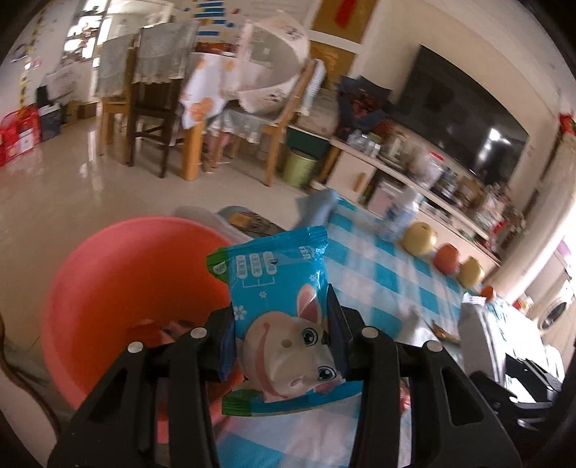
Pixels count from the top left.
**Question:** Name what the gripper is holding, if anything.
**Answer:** a blue and green snack packet

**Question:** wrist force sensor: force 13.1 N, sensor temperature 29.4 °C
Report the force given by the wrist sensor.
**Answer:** 13.1 N

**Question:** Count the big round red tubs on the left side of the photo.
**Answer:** one

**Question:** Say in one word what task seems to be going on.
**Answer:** sorting

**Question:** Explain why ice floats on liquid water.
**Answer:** Ice floats because it is less dense than liquid water.

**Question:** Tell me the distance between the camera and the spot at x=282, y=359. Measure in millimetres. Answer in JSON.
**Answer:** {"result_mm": 85}

